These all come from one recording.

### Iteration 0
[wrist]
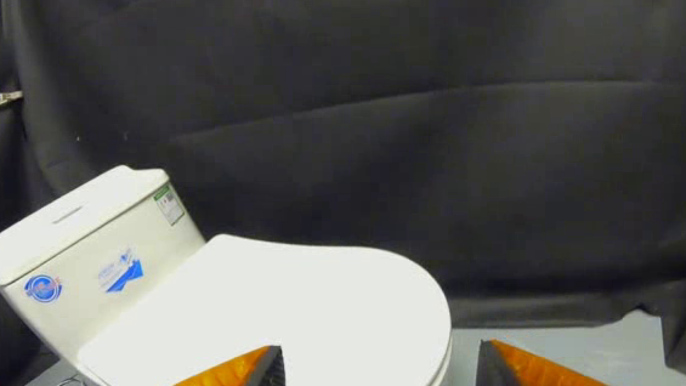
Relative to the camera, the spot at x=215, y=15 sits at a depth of 705 millimeters.

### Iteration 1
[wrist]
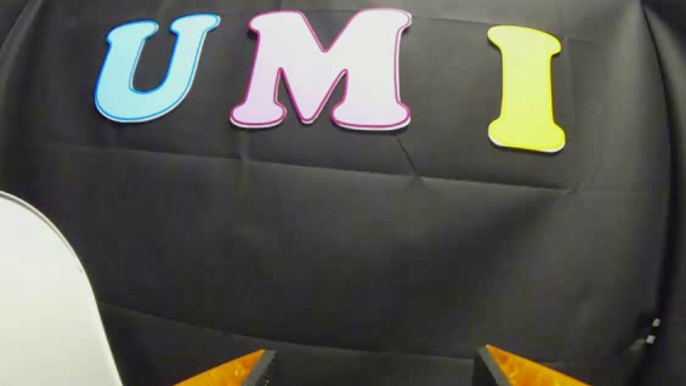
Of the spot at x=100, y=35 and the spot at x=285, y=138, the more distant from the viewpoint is the spot at x=100, y=35.
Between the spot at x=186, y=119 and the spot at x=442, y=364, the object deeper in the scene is the spot at x=186, y=119.

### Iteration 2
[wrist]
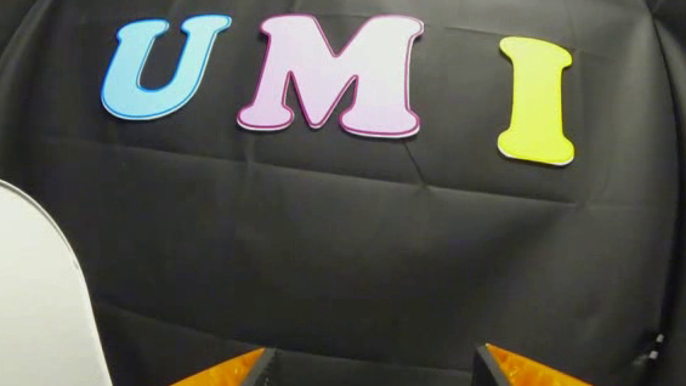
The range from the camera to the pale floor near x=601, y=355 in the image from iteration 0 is 540 millimeters.
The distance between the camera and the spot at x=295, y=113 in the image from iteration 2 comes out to 753 millimeters.
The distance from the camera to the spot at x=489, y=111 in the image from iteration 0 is 625 millimeters.
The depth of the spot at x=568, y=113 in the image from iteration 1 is 694 millimeters.
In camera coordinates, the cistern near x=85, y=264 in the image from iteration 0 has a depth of 493 millimeters.
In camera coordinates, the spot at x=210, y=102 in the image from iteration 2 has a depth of 787 millimeters.
